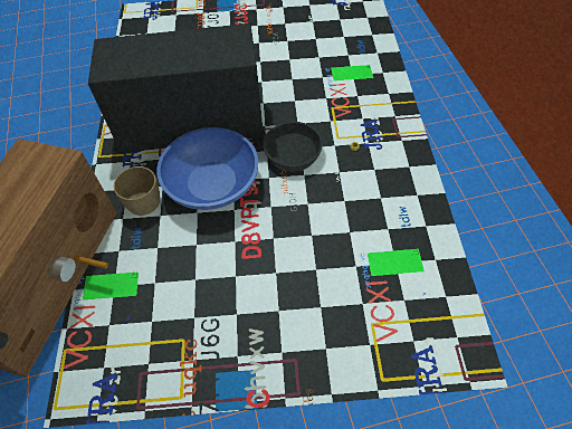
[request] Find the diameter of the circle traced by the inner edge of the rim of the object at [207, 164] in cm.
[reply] 10.8 centimetres
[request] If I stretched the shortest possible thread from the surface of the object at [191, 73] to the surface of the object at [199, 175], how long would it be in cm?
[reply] 0.6 centimetres
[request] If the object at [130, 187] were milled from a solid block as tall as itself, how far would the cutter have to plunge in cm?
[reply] 3.2 centimetres
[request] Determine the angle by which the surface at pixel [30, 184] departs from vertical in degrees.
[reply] 90°
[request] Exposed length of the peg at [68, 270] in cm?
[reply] 1.4 centimetres
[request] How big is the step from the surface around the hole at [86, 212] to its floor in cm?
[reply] 1.5 centimetres
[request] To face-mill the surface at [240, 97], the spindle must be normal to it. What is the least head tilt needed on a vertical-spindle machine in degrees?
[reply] 90°
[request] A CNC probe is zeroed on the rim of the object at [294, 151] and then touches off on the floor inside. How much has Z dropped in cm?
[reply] 1.4 centimetres
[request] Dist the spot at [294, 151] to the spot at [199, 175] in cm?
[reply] 12.0 centimetres
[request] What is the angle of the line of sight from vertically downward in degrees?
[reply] 34°
